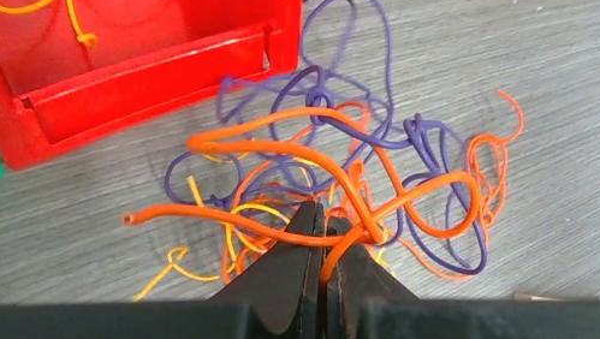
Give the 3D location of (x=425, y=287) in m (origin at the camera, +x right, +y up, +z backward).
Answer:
(0.069, -0.064, -0.280)

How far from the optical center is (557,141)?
0.328m

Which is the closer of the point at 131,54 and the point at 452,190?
the point at 131,54

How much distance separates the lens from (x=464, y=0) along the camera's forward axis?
1.018ft

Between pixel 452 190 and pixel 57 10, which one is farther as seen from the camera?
pixel 452 190

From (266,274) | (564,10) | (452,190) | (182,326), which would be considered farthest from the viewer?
(564,10)

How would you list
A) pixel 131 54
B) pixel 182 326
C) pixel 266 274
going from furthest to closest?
1. pixel 131 54
2. pixel 266 274
3. pixel 182 326

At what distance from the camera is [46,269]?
216 mm

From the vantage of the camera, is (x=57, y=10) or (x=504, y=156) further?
(x=504, y=156)

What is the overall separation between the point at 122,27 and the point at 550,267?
0.278m

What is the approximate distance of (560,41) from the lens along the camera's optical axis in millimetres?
339

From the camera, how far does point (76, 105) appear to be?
0.186m

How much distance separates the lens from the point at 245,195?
9.70 inches

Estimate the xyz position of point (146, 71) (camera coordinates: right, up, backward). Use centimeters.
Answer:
(-5.6, 3.6, -19.4)

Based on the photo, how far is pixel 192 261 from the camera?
9.34 inches

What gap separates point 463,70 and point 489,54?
0.025 meters

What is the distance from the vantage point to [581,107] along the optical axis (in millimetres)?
340

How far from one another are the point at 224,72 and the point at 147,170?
0.057m

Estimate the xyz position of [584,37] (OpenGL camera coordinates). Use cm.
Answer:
(20.0, 9.2, -34.8)

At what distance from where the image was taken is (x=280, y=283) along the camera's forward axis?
91 millimetres

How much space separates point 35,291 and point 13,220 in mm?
29

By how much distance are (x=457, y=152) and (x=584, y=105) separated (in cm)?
11.7
